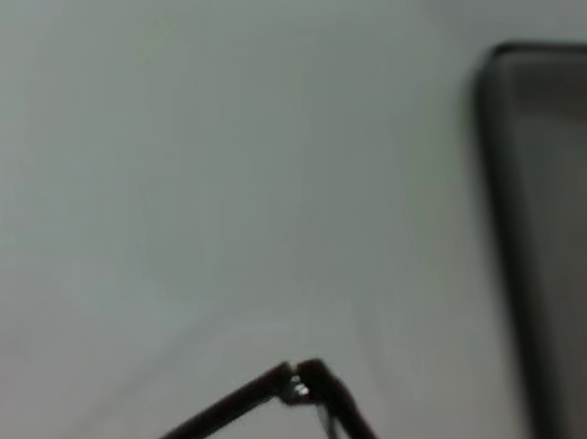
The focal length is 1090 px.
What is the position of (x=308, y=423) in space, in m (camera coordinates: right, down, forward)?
(0.003, 0.047, 0.257)

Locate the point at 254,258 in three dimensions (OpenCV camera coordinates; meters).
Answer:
(-0.009, 0.009, 0.267)

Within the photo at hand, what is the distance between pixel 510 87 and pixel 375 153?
4.5 cm

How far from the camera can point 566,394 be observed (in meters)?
0.28

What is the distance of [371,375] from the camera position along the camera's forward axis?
0.869ft

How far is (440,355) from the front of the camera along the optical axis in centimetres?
27.2

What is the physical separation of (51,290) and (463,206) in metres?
0.11

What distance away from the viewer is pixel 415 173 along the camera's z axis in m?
0.29

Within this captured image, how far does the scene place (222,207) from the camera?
272 mm

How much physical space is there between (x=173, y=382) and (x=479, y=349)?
7.8 cm

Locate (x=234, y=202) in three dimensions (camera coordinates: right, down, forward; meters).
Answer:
(-0.015, -0.004, 0.273)

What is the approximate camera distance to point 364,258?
10.93 inches

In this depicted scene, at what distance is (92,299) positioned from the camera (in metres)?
0.25

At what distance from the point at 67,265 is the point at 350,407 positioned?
0.243 feet

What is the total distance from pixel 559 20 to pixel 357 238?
0.310 ft

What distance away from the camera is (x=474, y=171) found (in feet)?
0.96

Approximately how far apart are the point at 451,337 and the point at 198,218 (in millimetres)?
69

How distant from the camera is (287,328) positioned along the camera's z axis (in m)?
0.26
